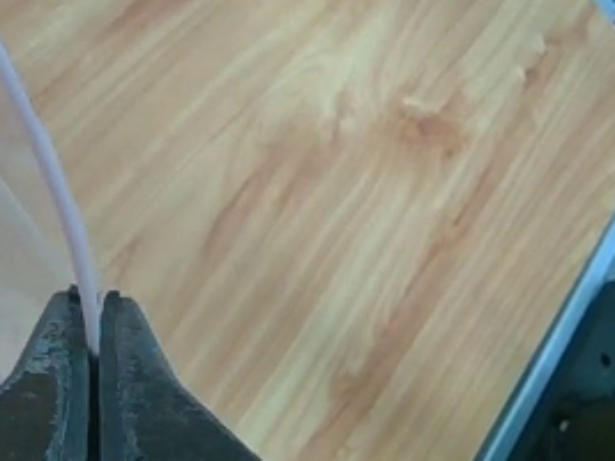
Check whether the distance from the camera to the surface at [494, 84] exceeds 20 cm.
Yes
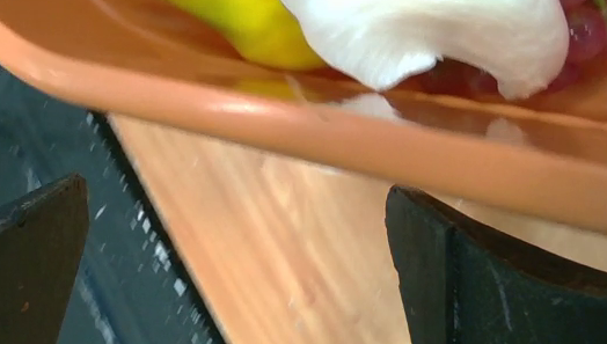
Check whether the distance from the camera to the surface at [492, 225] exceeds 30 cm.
No
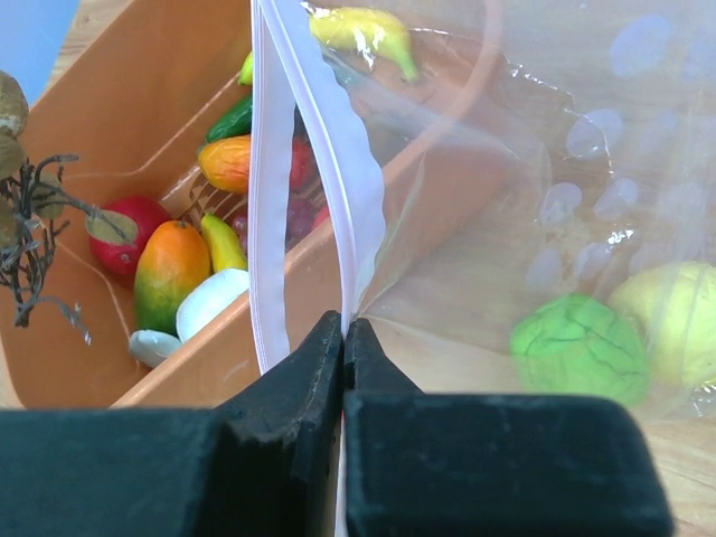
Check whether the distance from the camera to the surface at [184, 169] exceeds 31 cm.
Yes
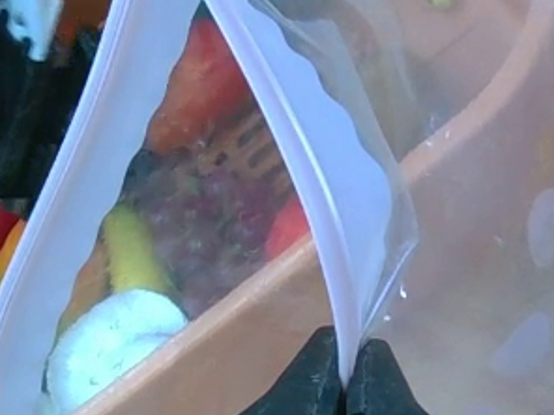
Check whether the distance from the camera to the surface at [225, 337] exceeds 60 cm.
No
